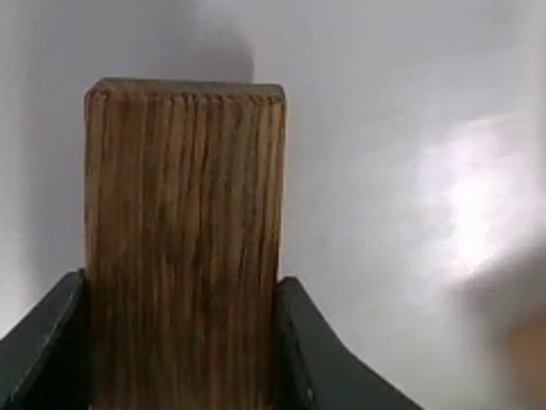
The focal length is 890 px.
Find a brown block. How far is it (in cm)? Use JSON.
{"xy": [184, 155], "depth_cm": 13.1}
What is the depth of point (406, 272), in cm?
16.2
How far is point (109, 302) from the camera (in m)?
0.136
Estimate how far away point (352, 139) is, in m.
0.156
